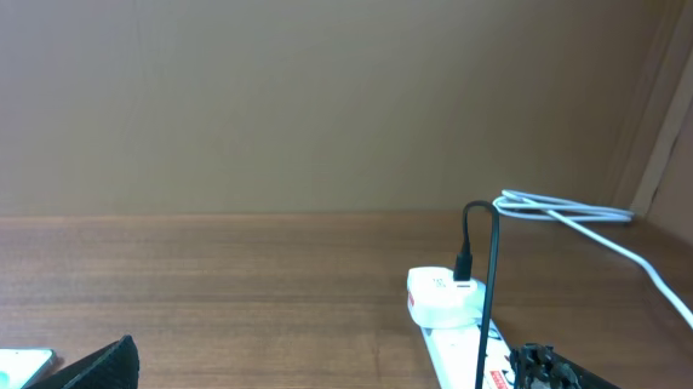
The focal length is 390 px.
Operator: Given the gripper's current pointing direction, how far ahead of the fingertips is the phone?
(A) 170 millimeters
(B) 116 millimeters
(C) 80 millimeters
Robot: (A) 170 millimeters
Operator: Figure out whether the phone lies left or right of the hand.
(A) left
(B) right
Robot: (A) left
Operator: From what the wrist cam shows, up or down to be dead-on the phone?
(A) down
(B) up
Robot: (A) down
